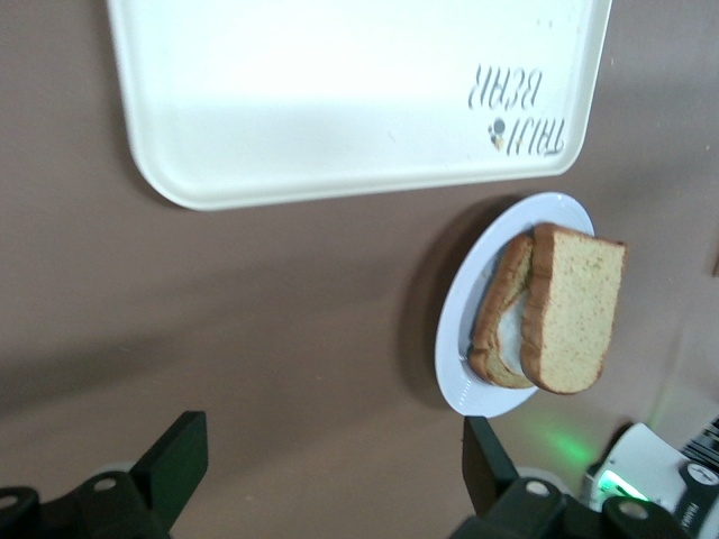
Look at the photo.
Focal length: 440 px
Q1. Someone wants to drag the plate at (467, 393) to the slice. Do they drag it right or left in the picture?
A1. right

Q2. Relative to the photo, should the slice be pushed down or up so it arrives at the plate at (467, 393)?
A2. down

